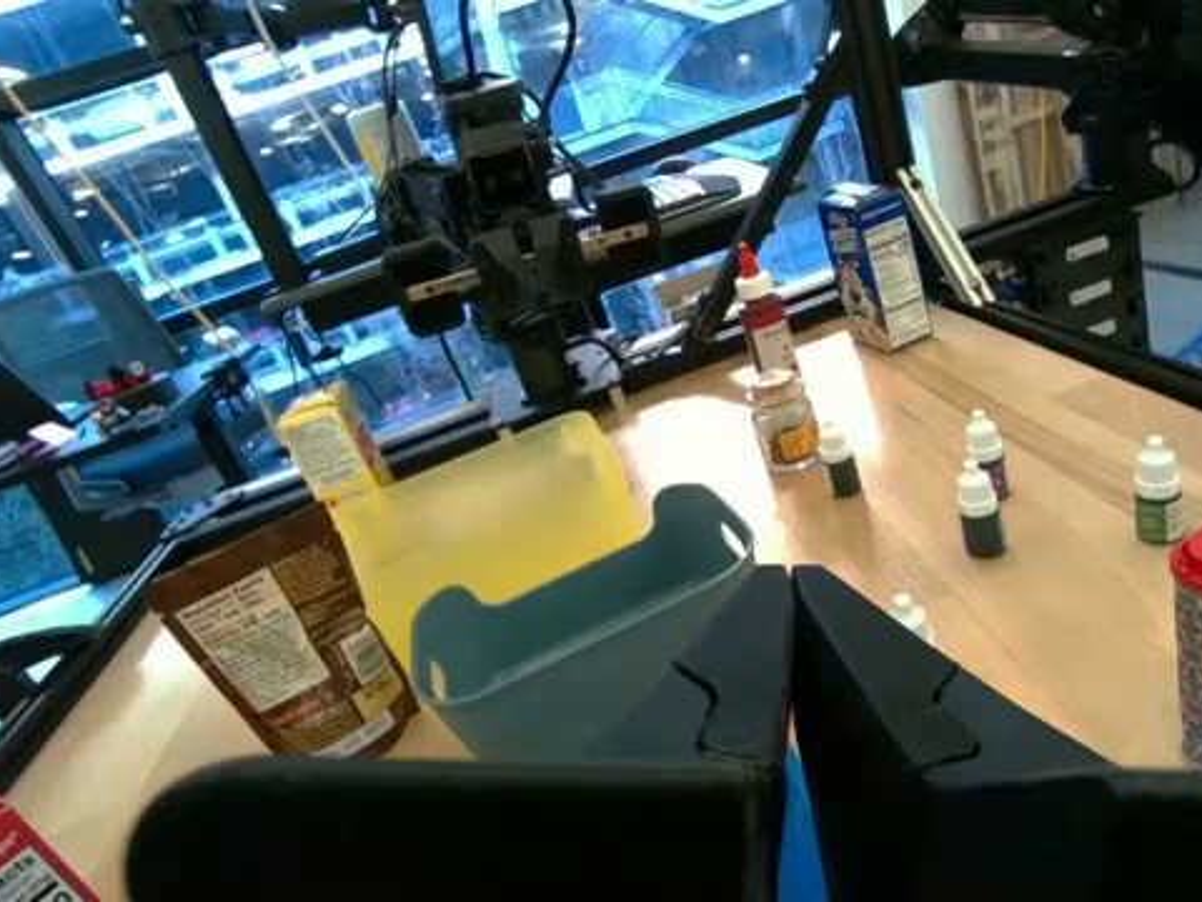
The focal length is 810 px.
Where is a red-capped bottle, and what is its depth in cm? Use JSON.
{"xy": [765, 321], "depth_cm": 62.3}
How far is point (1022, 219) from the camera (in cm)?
80.3
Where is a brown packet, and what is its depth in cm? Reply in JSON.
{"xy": [259, 605], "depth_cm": 35.9}
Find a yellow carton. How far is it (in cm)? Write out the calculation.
Position in the image: (326, 437)
Edges: (296, 463), (366, 429)
Span in pixels = sqrt((366 - 296)**2 + (463 - 429)**2) = 78 px
Real span ~ 5.0 cm
Distance = focal length * real span / span in pixels = 810 * 5.0 / 78 = 51.9 cm
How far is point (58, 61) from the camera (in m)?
2.739
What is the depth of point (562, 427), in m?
0.554
